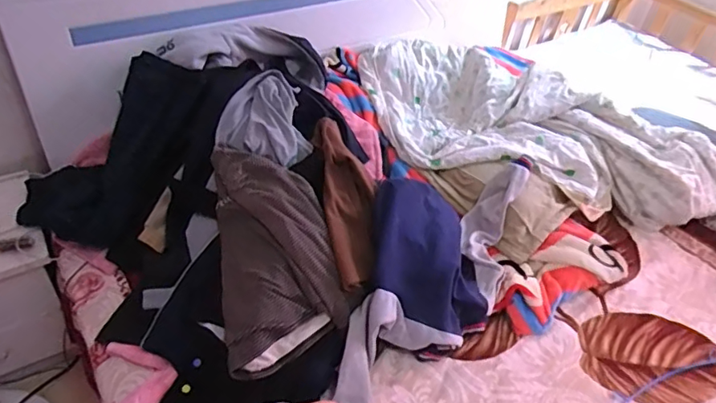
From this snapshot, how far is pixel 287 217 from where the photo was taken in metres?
1.121

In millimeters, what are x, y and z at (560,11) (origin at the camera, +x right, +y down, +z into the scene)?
(958, -901, 2532)

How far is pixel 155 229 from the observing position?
124.2 centimetres

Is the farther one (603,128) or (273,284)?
(603,128)

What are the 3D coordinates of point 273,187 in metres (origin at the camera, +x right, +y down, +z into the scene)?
(-0.188, -0.031, 1.147)

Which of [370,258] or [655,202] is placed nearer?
[370,258]

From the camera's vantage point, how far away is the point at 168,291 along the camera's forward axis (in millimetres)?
1168

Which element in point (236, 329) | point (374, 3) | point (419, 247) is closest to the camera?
point (236, 329)

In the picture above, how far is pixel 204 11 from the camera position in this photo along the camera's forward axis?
1.561 metres

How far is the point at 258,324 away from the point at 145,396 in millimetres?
254

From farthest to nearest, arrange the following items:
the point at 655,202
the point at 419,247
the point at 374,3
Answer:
the point at 374,3 > the point at 655,202 > the point at 419,247

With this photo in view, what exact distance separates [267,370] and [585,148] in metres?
1.105

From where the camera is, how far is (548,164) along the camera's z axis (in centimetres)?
151.2

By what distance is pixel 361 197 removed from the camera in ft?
4.049

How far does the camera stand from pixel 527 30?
8.107ft

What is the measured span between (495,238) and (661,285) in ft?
1.513

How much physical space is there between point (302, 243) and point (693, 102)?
2169 millimetres

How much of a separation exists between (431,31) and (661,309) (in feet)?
3.993

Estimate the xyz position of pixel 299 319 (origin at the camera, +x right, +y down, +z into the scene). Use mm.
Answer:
(-123, 245, 1083)

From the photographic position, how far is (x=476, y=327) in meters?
1.224

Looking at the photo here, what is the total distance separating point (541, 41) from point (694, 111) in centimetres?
73.4

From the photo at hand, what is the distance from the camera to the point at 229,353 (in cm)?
103.7

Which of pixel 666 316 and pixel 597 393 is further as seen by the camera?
pixel 666 316
